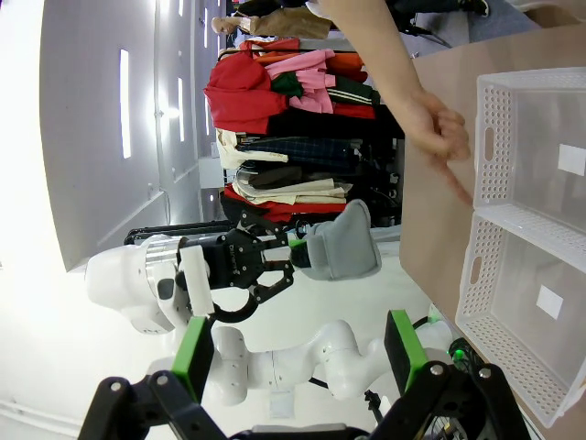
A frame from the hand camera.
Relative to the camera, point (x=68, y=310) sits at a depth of 72 in.
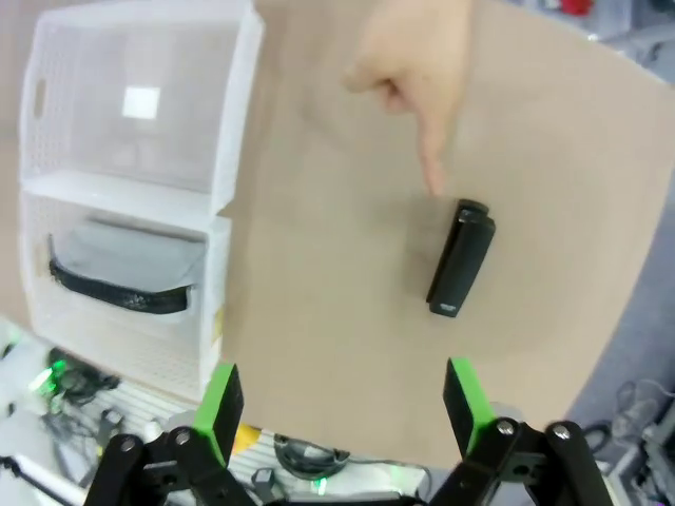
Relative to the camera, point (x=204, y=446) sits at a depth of 4 in.
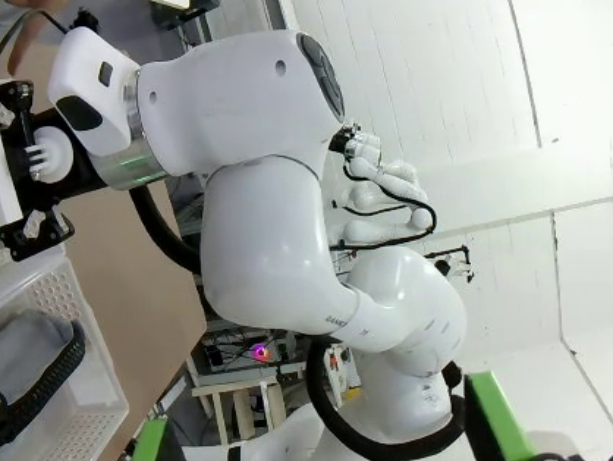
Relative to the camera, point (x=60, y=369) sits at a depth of 19 in.
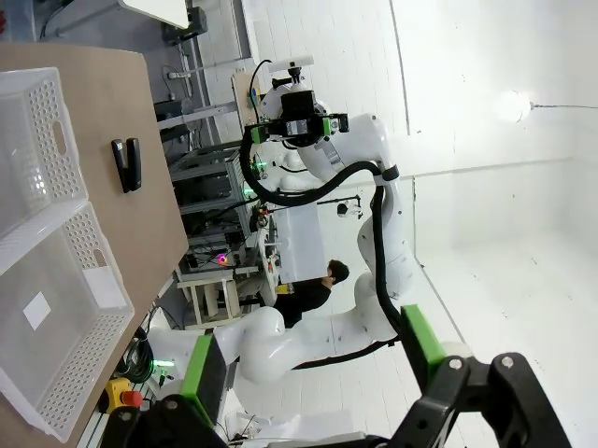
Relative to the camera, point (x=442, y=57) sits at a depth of 136 in.
